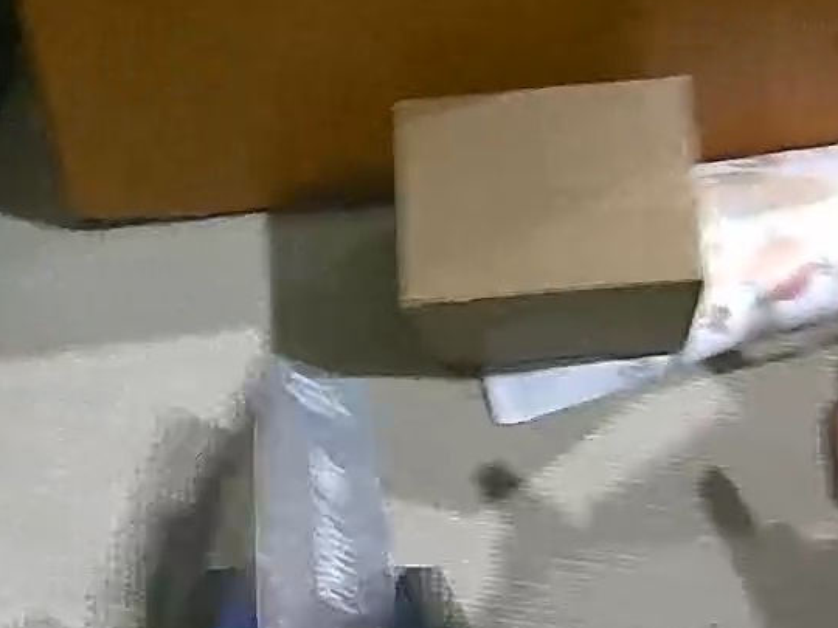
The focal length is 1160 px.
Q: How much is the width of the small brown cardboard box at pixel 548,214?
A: Roughly 6.0 cm.
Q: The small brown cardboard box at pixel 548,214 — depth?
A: Looks like 22.7 cm.
